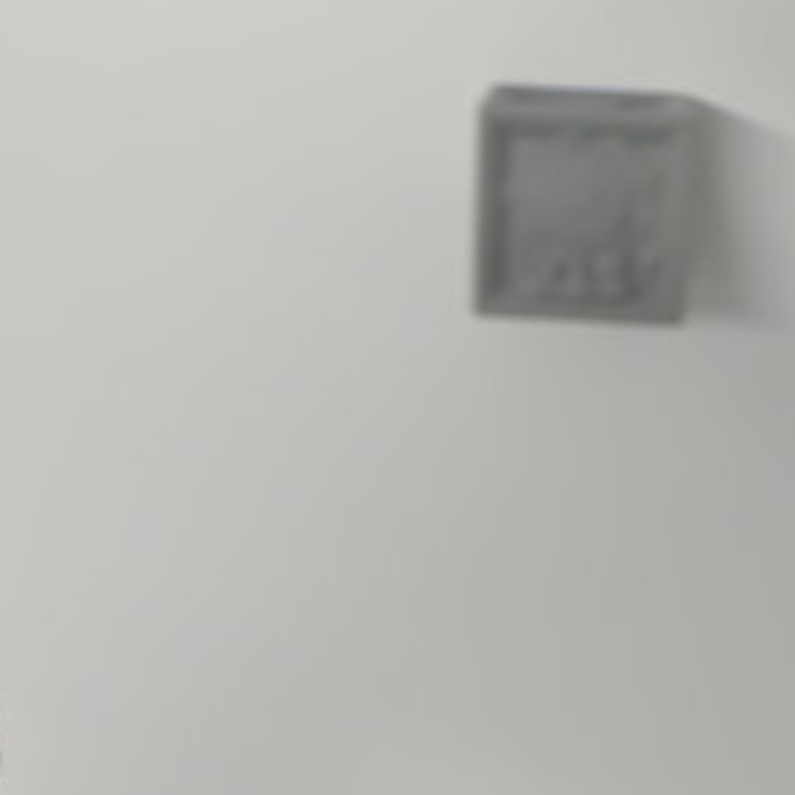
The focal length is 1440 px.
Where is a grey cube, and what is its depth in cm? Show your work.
Pixel: (588, 169)
Endpoints: (481, 199), (689, 210)
Size in the image = sqrt((689 - 481)^2 + (210 - 199)^2) = 208 px
Real size: about 5.2 cm
Depth = focal length * real size / size in the image = 1440 * 5.2 / 208 = 36.0 cm
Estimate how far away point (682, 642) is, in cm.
44.5
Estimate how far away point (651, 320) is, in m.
0.367
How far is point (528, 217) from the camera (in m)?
0.359
